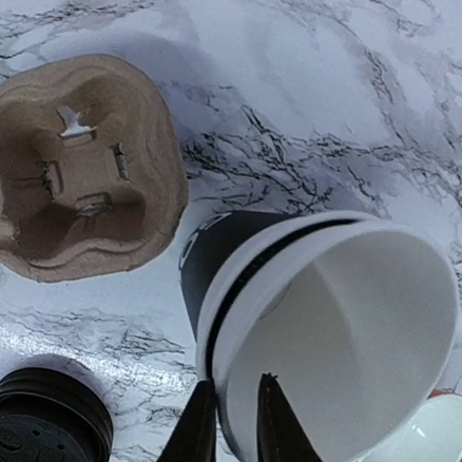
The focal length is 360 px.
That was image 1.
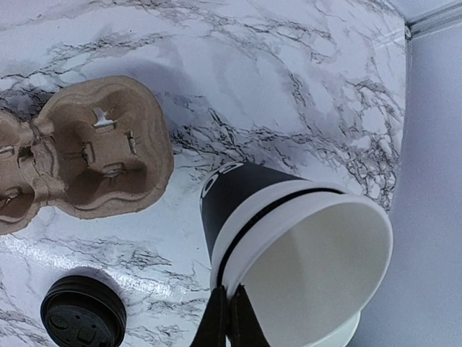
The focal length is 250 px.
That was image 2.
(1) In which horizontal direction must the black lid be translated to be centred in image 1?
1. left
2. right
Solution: 2.
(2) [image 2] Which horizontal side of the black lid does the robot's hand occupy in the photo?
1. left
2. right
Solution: 2.
